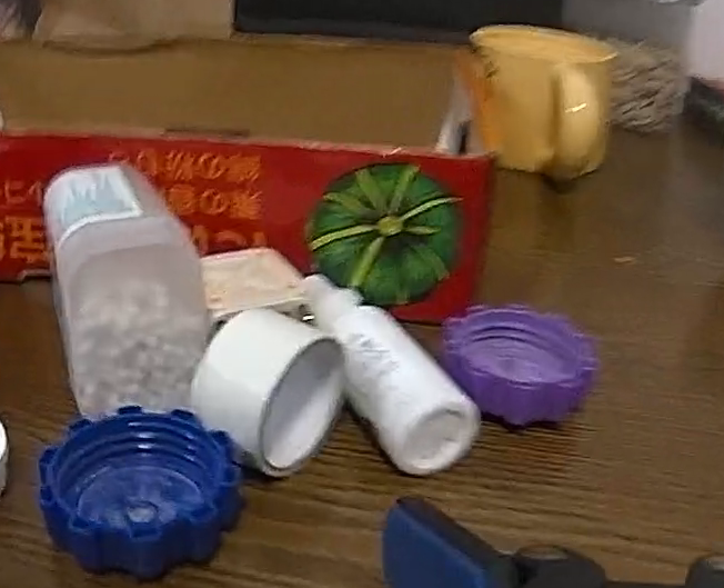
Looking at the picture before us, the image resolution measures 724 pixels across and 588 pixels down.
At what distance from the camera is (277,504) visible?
235mm

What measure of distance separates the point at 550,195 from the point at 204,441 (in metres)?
0.31

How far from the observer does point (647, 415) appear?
0.952 ft

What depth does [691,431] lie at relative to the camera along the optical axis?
28.2 cm

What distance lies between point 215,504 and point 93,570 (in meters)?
0.04

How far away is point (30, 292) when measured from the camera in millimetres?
334

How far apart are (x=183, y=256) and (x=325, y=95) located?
0.993ft

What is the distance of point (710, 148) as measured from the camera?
2.000 ft

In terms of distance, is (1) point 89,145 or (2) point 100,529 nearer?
(2) point 100,529

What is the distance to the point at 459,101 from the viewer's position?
464 millimetres

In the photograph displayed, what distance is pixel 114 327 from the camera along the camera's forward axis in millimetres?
241

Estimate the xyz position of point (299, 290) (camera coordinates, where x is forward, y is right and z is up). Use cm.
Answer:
(28.3, -2.1, 0.1)

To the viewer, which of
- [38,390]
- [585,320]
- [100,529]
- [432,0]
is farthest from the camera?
[432,0]

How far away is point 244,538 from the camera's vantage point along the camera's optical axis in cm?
22.0

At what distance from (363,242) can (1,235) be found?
0.502 feet

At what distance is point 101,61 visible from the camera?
51.9cm

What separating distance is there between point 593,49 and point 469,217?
0.936 feet

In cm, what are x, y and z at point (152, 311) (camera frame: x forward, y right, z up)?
(24.2, -6.2, -0.5)

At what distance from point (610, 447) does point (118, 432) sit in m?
0.16

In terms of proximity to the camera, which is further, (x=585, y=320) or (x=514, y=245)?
(x=514, y=245)

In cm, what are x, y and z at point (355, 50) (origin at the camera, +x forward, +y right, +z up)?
(50.7, 0.0, 15.2)

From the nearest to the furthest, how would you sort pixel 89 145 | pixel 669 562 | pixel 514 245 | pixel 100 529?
pixel 100 529, pixel 669 562, pixel 89 145, pixel 514 245

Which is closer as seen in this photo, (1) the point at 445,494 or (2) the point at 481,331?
(1) the point at 445,494
